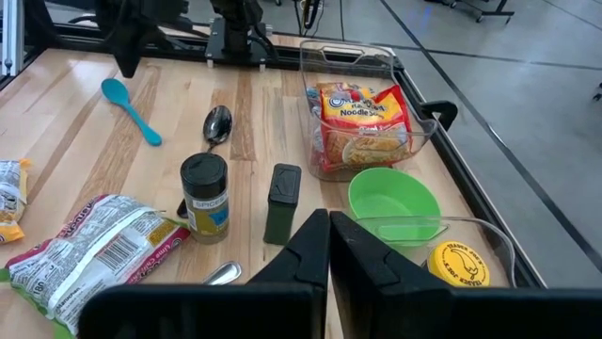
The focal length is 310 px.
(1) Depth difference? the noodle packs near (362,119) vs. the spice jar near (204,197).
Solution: 12.3 centimetres
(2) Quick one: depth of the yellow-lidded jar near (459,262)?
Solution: 25.3 centimetres
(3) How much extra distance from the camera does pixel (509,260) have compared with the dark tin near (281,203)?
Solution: 8.0 centimetres
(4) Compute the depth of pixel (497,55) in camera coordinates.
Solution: 342.4 centimetres
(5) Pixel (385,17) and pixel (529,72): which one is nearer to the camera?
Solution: pixel (529,72)
